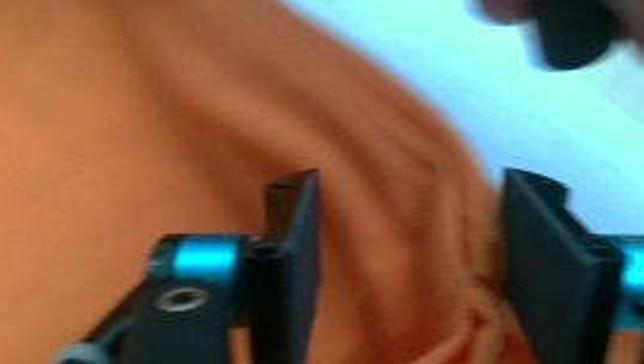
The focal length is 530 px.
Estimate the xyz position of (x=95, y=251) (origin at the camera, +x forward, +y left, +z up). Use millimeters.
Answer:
(166, 70, -22)

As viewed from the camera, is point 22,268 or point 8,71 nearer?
point 22,268

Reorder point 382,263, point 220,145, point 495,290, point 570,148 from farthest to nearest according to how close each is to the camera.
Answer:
point 570,148 → point 220,145 → point 382,263 → point 495,290

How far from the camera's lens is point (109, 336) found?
73 mm

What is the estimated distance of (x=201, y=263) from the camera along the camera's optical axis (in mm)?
84

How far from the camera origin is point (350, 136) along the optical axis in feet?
0.538

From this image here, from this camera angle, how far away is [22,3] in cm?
19.8

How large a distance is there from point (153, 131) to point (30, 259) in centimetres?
5.4

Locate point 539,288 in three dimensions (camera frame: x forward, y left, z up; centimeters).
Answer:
(9.5, -4.1, -2.0)

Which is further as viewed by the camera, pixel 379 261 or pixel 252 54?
pixel 252 54

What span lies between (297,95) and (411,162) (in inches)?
1.69

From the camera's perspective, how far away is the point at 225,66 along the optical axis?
17.8cm

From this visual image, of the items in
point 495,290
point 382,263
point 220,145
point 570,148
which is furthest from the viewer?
point 570,148

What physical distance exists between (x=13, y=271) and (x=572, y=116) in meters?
0.219

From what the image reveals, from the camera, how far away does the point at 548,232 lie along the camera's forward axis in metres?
0.091

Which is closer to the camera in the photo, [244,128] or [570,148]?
[244,128]

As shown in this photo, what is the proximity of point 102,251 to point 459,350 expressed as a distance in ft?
0.367

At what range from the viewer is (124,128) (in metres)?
0.183

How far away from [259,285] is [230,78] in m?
0.109

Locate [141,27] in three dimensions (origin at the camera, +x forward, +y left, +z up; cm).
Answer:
(19.1, 6.3, 5.4)

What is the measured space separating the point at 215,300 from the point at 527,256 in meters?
0.066

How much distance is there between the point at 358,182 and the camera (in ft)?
0.531

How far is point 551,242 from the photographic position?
0.090 m
